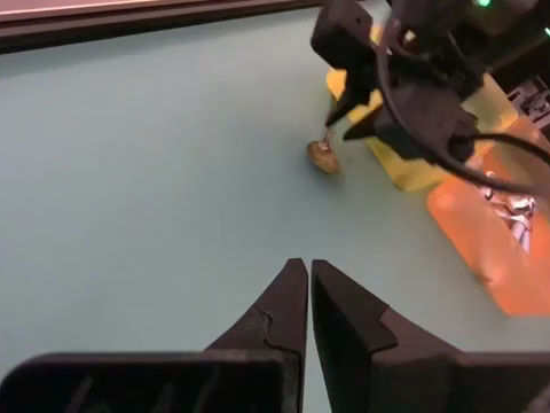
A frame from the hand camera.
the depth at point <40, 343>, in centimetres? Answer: approximately 20.8 cm
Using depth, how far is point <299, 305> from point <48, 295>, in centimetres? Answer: approximately 20.5 cm
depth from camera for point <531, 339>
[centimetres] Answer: approximately 42.3 cm
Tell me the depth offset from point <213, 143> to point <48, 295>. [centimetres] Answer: approximately -10.9 cm
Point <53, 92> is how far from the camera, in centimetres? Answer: approximately 27.8 cm
